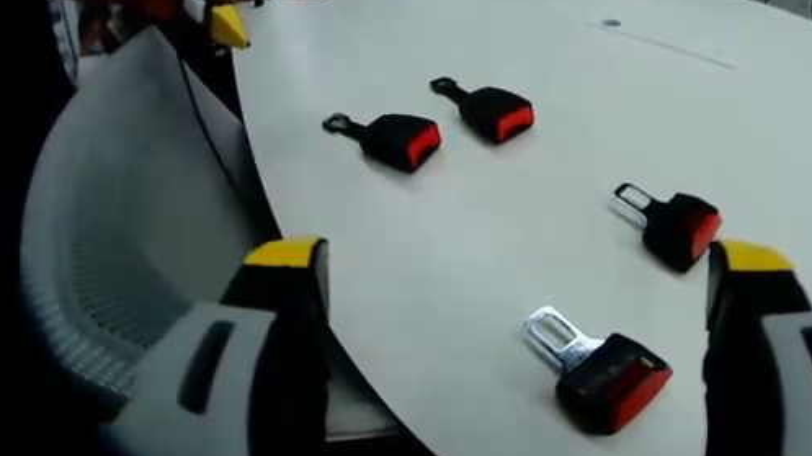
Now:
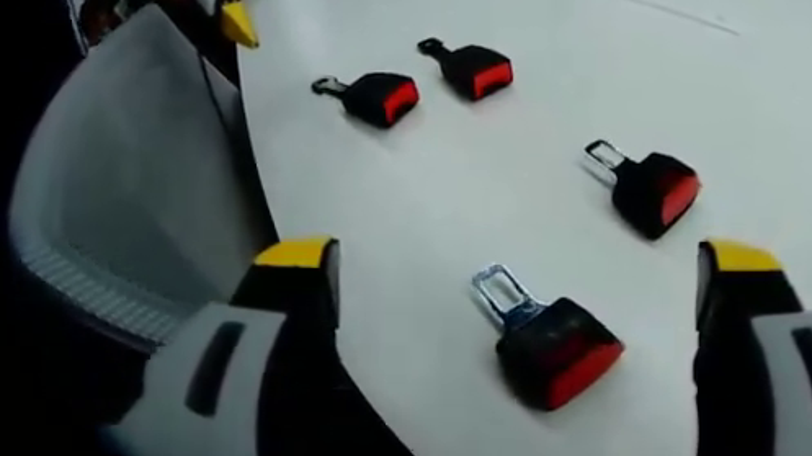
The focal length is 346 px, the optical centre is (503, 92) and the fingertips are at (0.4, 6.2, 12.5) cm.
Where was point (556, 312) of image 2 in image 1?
[611, 348]
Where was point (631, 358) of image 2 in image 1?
[676, 380]
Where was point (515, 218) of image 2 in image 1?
[553, 261]
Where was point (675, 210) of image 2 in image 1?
[702, 245]
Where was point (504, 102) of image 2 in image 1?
[526, 144]
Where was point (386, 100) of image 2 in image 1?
[409, 144]
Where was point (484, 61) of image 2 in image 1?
[505, 104]
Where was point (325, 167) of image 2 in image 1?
[348, 212]
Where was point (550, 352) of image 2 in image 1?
[611, 384]
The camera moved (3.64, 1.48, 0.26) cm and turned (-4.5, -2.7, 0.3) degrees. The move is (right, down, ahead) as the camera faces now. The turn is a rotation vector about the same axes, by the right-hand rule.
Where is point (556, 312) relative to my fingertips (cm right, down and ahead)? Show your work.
Same point in image 1: (611, 348)
Lens distortion: too large to triangulate
Depth ≈ 13.9 cm
Right of the camera ≈ 2.5 cm
Down from the camera ≈ 10.5 cm
Offset = (right, down, depth) − fingertips = (2.5, 10.5, 13.9) − (0.4, 6.2, 12.5) = (2.1, 4.3, 1.4) cm
Between the fingers? no
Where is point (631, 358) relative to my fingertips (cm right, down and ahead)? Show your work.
Same point in image 1: (676, 380)
Lens distortion: too large to triangulate
Depth ≈ 13.2 cm
Right of the camera ≈ 6.7 cm
Down from the camera ≈ 14.0 cm
Offset = (right, down, depth) − fingertips = (6.7, 14.0, 13.2) − (0.4, 6.2, 12.5) = (6.3, 7.8, 0.7) cm
Between the fingers? no
